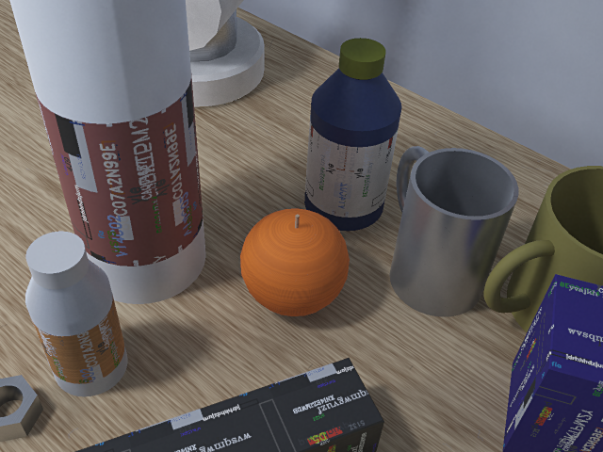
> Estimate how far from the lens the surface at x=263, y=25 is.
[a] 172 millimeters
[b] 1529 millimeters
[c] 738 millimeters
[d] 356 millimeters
[c] 738 millimeters
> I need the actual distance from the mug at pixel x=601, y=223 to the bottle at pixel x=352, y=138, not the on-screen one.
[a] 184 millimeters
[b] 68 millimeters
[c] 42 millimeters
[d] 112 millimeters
[a] 184 millimeters
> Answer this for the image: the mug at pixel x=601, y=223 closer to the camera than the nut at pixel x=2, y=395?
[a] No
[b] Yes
[a] No
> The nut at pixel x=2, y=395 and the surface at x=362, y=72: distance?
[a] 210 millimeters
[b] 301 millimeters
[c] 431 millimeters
[b] 301 millimeters
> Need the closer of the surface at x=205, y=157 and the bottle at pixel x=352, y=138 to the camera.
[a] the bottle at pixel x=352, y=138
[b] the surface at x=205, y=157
[a] the bottle at pixel x=352, y=138
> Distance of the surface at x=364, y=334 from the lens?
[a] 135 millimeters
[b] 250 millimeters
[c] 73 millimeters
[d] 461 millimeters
[d] 461 millimeters
